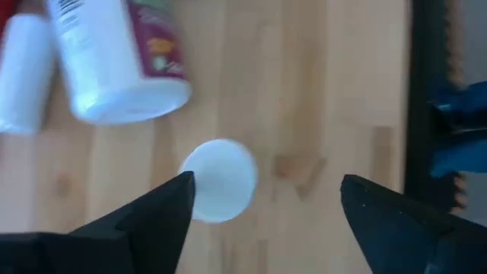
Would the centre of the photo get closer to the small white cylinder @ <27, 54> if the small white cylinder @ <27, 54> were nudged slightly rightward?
yes
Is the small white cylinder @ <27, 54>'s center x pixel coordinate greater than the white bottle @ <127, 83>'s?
no
